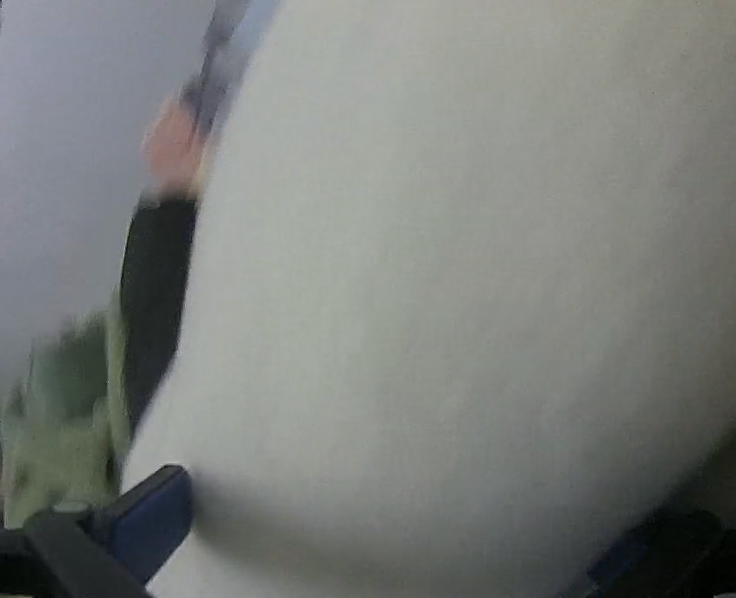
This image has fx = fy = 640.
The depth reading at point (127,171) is 181 cm.
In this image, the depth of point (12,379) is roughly 220 cm.
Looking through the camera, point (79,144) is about 172 cm away.
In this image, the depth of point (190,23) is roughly 158 cm.
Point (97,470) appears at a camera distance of 71 cm.
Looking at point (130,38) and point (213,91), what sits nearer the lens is point (213,91).
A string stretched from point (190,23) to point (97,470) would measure 130 cm.
